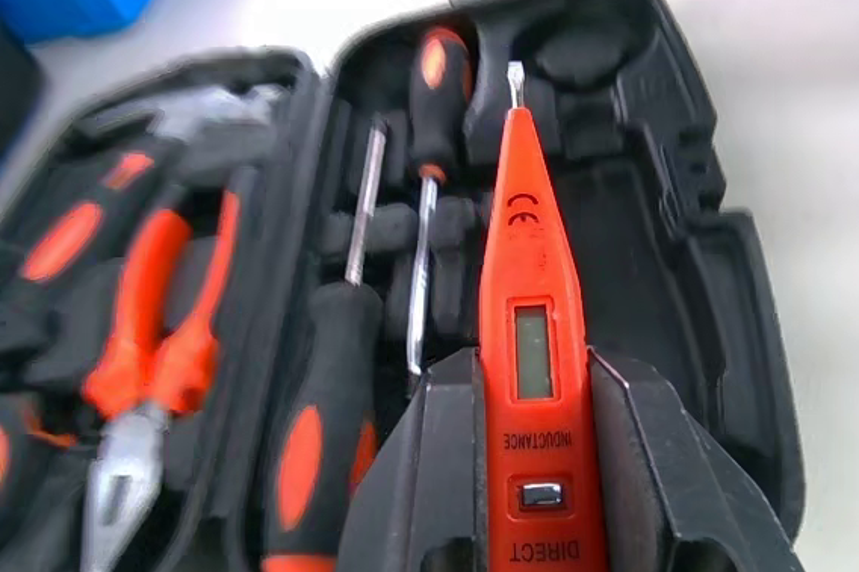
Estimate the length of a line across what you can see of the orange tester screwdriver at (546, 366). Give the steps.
True size ≈ 1.5 cm
Edges: (483, 368), (586, 365)
Size in pixels = √((586 - 483)² + (368 - 365)²) = 103 px
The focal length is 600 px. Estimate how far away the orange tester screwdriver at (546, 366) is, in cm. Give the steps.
Distance = focal length × true size / size in pixels = 600 × 1.5 / 103 = 8.7 cm
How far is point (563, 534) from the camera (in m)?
0.079
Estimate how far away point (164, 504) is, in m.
0.169
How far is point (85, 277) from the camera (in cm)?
22.0
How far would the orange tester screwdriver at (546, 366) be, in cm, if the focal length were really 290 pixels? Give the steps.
Distance = focal length × true size / size in pixels = 290 × 1.5 / 103 = 4.2 cm
